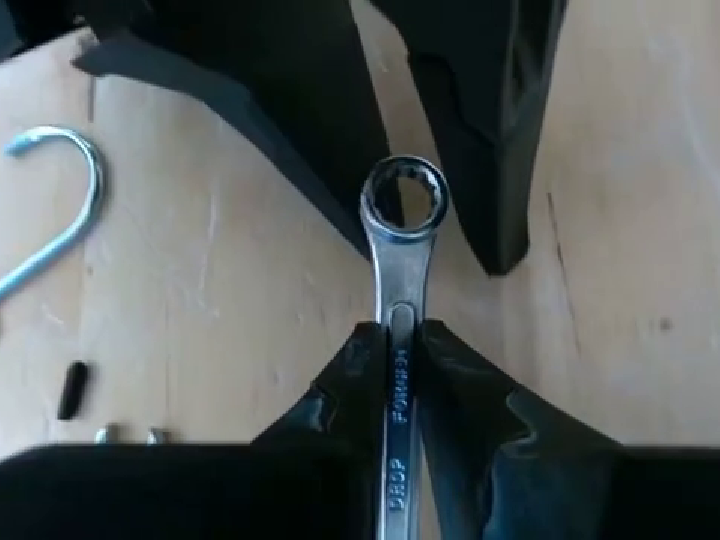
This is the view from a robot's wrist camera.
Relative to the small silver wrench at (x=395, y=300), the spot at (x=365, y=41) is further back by 4cm.
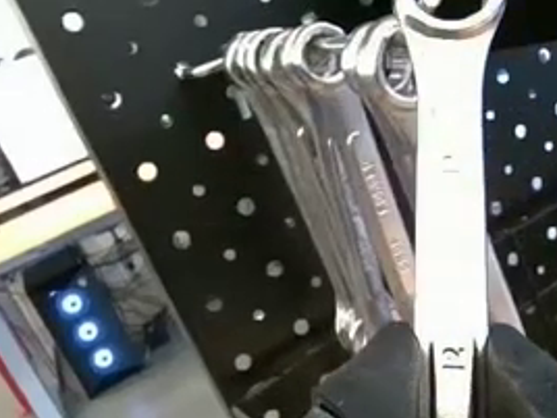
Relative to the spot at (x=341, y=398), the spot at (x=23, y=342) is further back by 238cm.
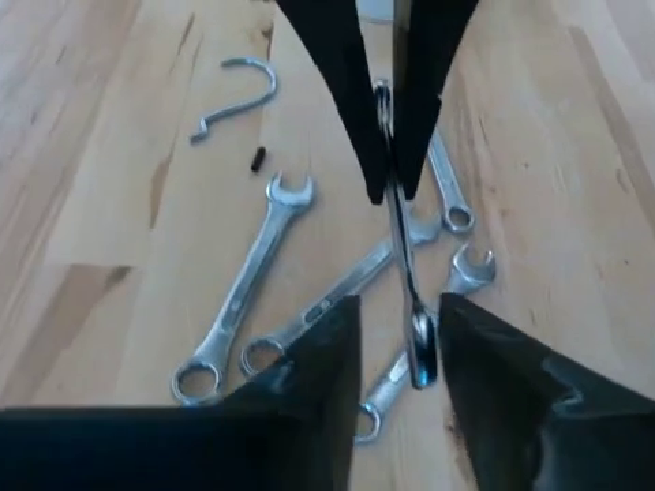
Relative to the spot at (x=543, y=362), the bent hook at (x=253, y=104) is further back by 19cm.
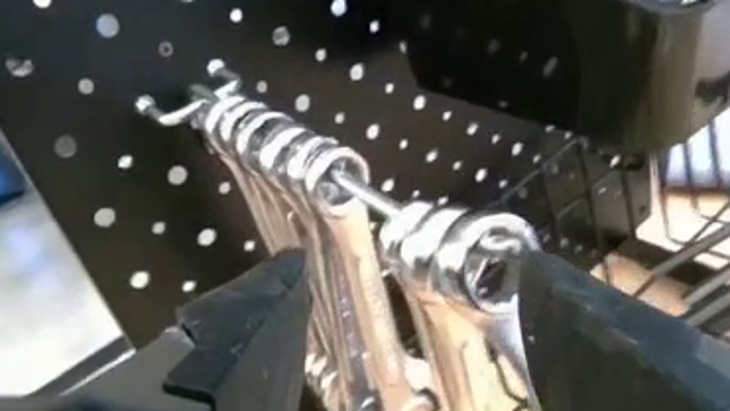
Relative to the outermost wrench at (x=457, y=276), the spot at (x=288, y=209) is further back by 5cm.
